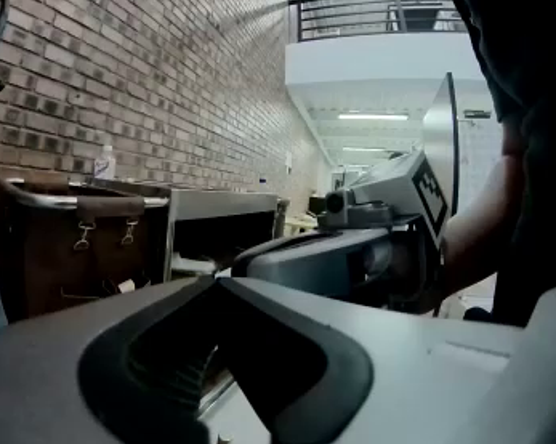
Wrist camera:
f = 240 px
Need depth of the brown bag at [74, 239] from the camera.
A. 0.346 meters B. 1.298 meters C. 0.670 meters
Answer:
A
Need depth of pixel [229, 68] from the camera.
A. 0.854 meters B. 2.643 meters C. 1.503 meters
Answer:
C
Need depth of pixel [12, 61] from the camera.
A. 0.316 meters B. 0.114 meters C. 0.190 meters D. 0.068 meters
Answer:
A
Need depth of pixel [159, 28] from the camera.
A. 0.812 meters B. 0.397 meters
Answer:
A
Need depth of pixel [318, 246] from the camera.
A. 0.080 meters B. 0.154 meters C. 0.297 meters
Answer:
B
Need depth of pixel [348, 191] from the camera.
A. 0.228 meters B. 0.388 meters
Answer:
A
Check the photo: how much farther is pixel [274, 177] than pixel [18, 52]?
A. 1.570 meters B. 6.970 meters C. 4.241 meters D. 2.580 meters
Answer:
D
